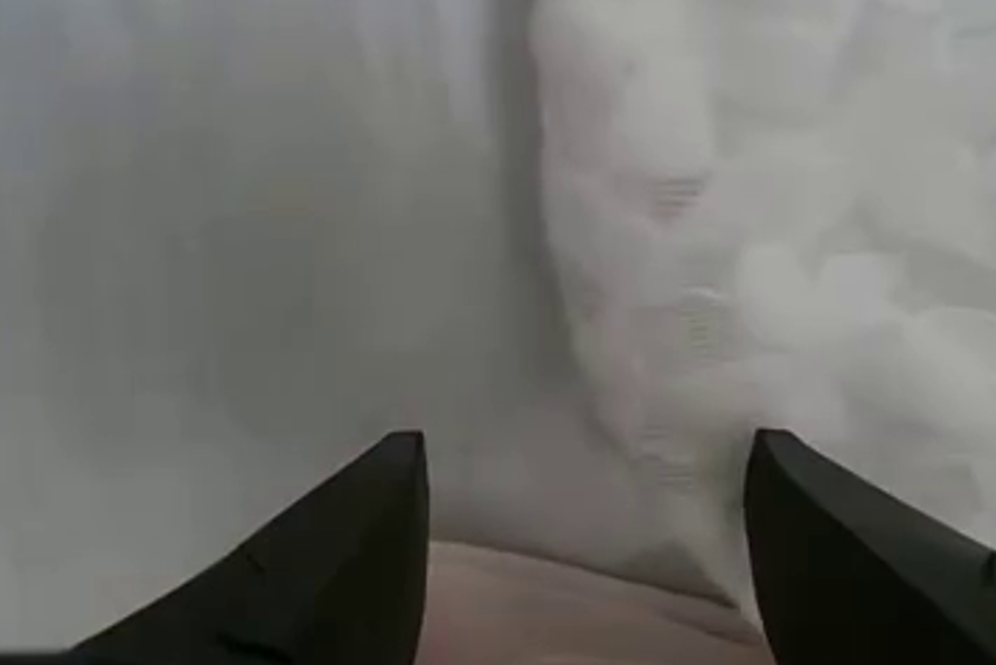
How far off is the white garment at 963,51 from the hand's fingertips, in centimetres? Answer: approx 6.7 cm
